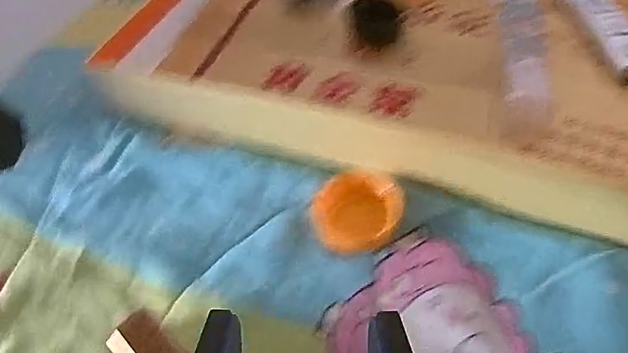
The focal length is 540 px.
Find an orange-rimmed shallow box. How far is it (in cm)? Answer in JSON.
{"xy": [406, 157], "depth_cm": 19.8}
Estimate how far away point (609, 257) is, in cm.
17.6
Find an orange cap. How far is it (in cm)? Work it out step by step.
Location: (355, 207)
Edges: (309, 213), (404, 213)
Apparent size = 404 − 309 = 95 px
Actual size ≈ 3.5 cm
Depth = focal length × actual size / apparent size = 540 × 3.5 / 95 = 19.9 cm
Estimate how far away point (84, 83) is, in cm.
29.3
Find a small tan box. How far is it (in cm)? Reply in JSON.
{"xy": [162, 349], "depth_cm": 16.5}
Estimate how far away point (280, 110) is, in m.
0.21
